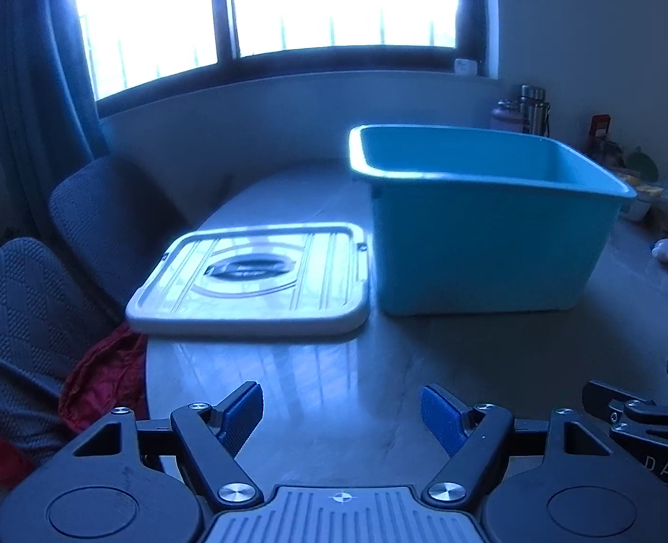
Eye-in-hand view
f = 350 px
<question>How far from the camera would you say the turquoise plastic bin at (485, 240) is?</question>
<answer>The turquoise plastic bin at (485, 240) sits about 0.321 m away.</answer>
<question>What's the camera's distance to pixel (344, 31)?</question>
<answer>Maybe 0.877 m.</answer>
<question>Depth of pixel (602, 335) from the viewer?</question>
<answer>Approximately 0.342 m.</answer>
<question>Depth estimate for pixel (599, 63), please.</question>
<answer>About 0.640 m from the camera.</answer>
